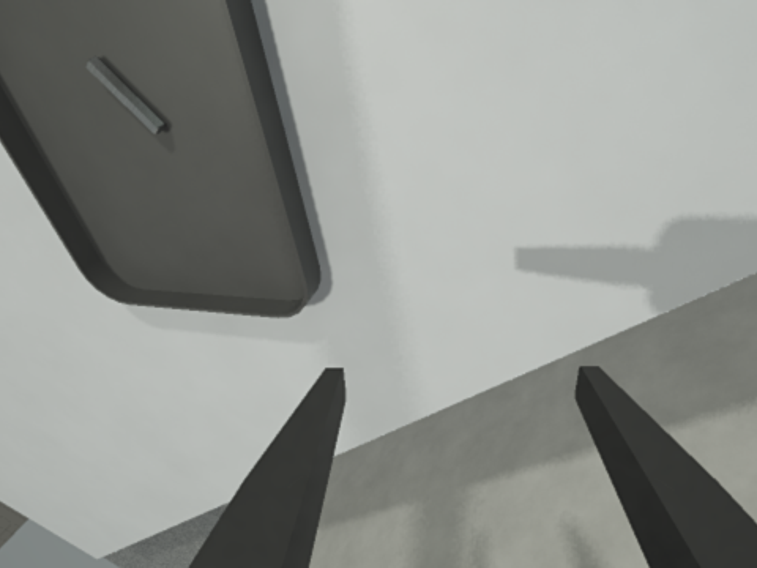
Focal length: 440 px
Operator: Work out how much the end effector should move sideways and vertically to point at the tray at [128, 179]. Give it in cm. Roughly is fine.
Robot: Left 18 cm, then up 3 cm.
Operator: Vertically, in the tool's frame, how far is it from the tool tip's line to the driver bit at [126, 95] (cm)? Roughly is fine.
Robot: Up 8 cm.
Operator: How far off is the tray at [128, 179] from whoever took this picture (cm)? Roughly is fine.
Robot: About 26 cm.
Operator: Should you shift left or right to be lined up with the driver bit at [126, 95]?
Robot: Left.
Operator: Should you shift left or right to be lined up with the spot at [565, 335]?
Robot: Right.
